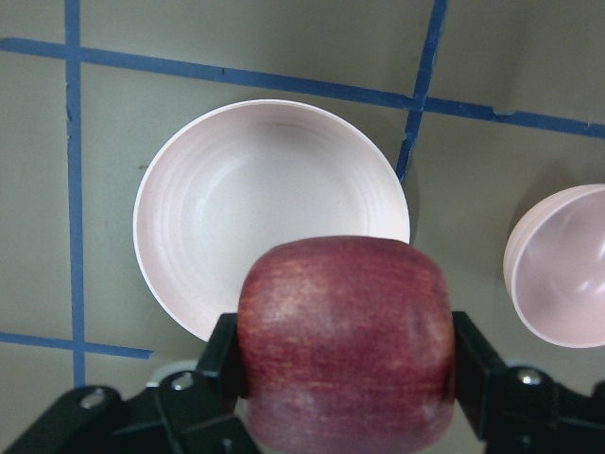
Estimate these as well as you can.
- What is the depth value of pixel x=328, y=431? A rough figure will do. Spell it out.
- twelve centimetres
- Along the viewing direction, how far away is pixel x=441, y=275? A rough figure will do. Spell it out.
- fourteen centimetres
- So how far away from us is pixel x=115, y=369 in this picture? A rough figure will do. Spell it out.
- thirty-six centimetres
